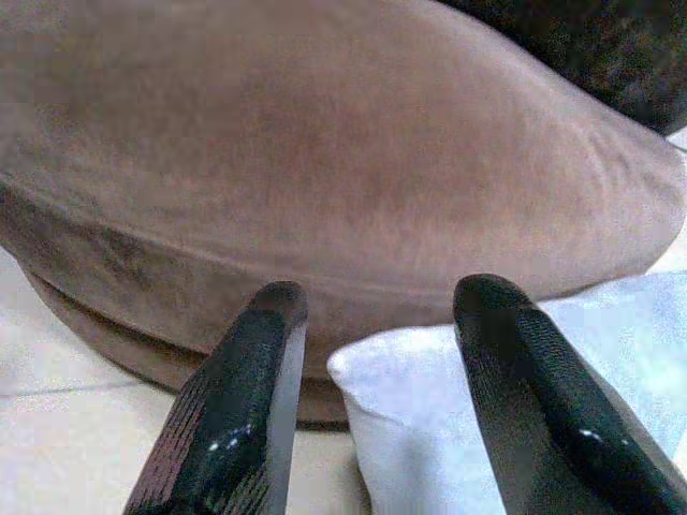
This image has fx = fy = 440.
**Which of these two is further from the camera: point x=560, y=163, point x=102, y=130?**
point x=560, y=163

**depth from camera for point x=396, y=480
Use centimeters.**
24.4 centimetres

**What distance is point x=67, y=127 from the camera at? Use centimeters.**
25.5 centimetres

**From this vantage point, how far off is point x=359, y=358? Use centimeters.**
22.4 centimetres

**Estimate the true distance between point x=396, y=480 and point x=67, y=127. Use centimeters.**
27.9 centimetres

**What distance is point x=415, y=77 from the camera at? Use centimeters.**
31.4 centimetres

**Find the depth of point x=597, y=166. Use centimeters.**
32.1 centimetres

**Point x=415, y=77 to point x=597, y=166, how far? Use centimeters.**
14.9 centimetres

